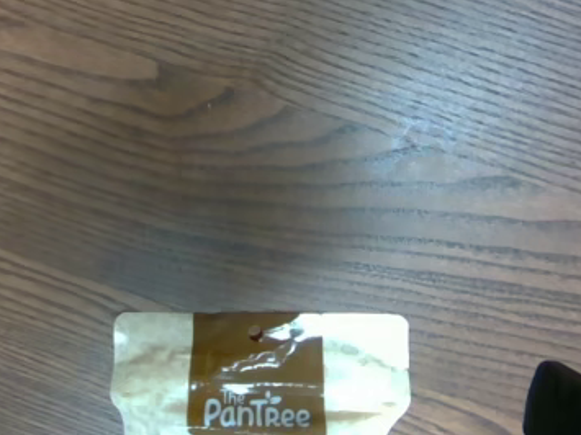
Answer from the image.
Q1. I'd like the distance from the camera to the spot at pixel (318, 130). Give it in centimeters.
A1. 26.8 centimeters.

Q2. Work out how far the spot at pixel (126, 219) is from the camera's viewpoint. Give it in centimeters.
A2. 27.7 centimeters.

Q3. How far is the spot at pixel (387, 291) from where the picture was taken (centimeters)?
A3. 28.5 centimeters.

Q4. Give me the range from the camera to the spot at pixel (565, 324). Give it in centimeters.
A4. 28.7 centimeters.

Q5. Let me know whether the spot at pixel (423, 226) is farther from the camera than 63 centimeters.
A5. Nope.

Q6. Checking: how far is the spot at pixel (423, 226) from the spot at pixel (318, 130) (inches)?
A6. 2.8 inches.

